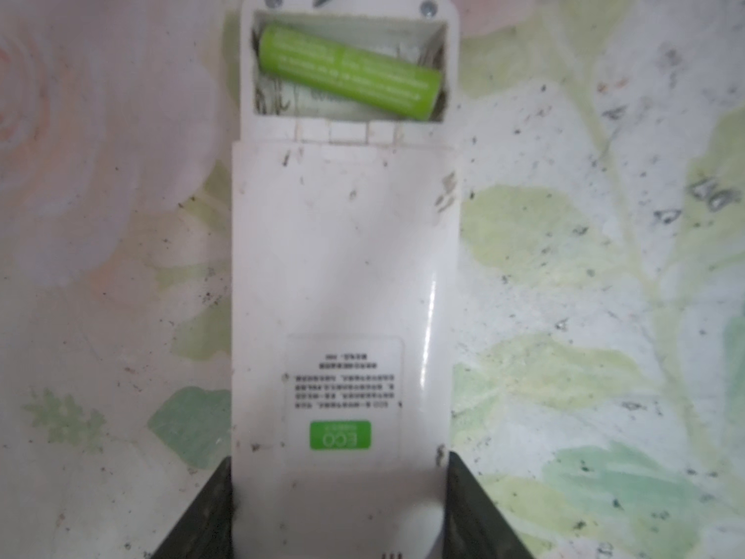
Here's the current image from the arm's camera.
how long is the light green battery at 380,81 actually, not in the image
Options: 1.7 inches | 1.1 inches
1.7 inches
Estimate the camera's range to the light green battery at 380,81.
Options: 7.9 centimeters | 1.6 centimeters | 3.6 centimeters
7.9 centimeters
